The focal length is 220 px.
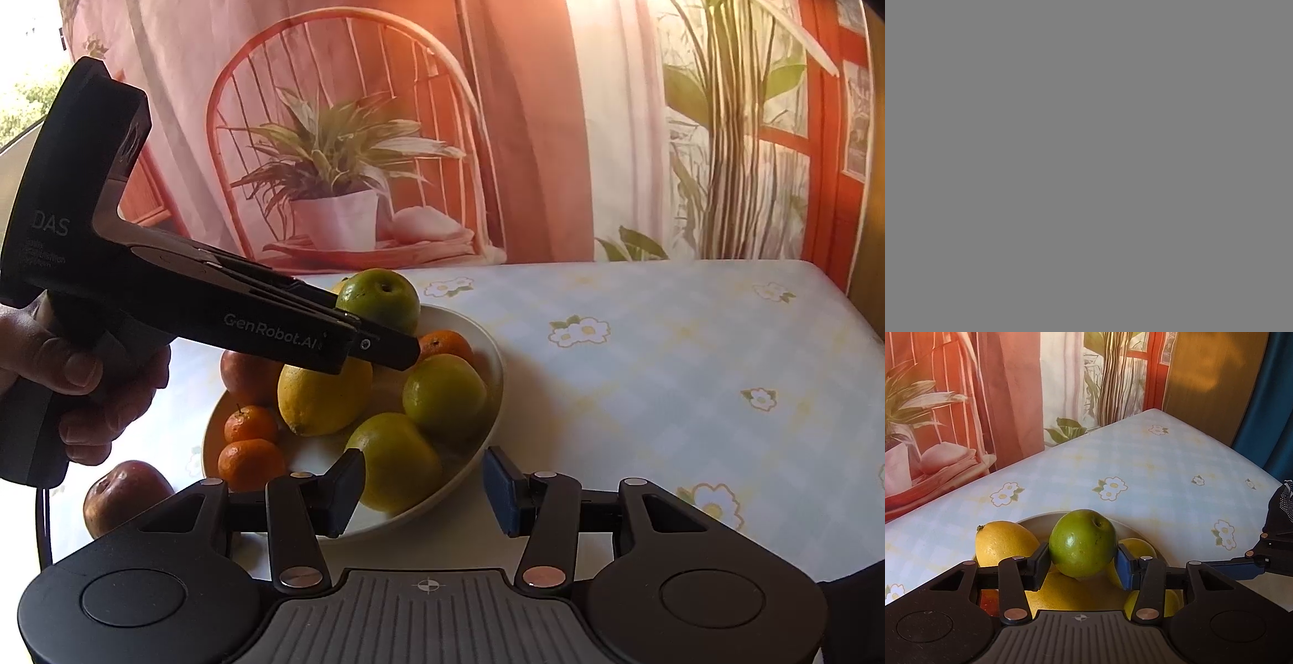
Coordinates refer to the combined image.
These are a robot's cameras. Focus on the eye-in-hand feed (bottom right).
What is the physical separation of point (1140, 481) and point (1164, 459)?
0.076m

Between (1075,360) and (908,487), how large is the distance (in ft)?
1.245

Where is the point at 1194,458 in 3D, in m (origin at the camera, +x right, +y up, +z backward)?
(0.184, 0.068, -0.355)

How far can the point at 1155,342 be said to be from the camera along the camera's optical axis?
1.441 ft

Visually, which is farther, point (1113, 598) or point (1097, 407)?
point (1097, 407)

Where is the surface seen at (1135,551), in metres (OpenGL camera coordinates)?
(0.037, -0.042, -0.171)

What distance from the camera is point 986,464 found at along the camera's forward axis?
0.388 metres

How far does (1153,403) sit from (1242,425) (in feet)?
1.145

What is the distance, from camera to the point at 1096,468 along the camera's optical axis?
321 millimetres

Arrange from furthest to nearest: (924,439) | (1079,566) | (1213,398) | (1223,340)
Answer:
(1213,398), (1223,340), (924,439), (1079,566)

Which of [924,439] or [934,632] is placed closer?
[934,632]

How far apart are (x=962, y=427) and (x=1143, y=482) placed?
0.968 feet

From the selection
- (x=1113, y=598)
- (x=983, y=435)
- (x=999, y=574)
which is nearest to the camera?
(x=999, y=574)

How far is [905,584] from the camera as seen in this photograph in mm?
172

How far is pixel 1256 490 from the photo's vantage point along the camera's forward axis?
312mm

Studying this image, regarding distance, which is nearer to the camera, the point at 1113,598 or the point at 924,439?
the point at 1113,598

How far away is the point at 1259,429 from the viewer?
549mm

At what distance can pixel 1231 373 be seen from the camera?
0.495 m

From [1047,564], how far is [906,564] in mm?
196

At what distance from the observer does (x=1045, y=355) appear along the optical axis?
1.076 ft

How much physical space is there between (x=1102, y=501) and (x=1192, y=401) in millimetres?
525

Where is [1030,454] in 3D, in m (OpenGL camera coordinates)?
(-0.122, 0.092, -0.455)

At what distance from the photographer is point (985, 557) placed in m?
0.160
